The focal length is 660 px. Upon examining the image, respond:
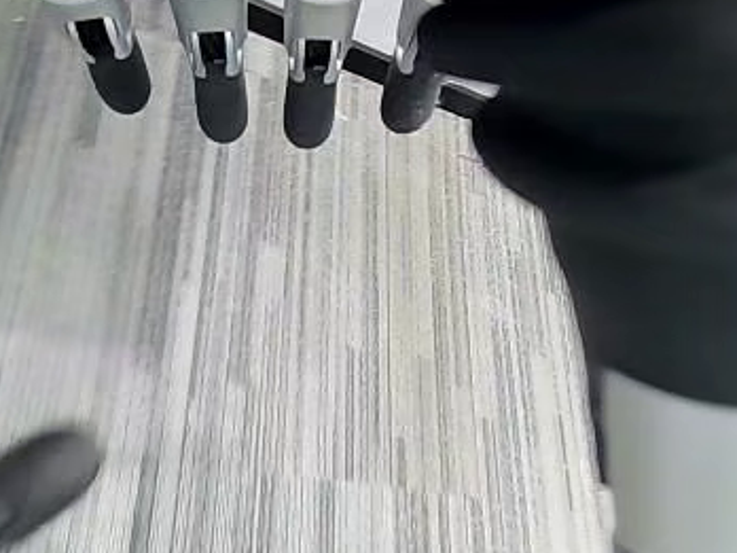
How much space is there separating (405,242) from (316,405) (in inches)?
10.09

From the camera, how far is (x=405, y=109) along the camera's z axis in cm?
16.0

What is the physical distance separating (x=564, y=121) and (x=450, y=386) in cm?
80.4

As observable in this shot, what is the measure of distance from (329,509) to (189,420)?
179 mm

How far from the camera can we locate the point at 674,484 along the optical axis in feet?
0.292

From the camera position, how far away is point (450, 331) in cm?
87.8

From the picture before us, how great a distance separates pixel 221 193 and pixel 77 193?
16.3 centimetres

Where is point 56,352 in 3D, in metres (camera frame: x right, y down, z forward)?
(-0.293, 0.073, 0.598)

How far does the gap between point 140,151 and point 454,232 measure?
1.452ft

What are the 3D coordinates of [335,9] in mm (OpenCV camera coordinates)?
(-6, -49, 118)

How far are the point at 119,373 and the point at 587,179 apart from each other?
0.628 m

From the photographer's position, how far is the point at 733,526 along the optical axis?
0.089 meters

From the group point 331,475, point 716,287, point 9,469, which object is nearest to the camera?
point 716,287

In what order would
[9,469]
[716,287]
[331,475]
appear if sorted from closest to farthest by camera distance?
[716,287]
[9,469]
[331,475]

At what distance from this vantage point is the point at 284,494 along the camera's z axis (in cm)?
69.3

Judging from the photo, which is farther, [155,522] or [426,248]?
[426,248]

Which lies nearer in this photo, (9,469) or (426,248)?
(9,469)

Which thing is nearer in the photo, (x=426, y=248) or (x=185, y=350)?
(x=185, y=350)

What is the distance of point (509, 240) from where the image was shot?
3.241 feet

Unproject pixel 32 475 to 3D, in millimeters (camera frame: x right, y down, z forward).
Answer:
(-294, 175, 563)

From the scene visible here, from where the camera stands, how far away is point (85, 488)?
586mm

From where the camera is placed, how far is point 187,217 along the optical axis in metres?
0.712

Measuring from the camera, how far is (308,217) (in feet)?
2.643
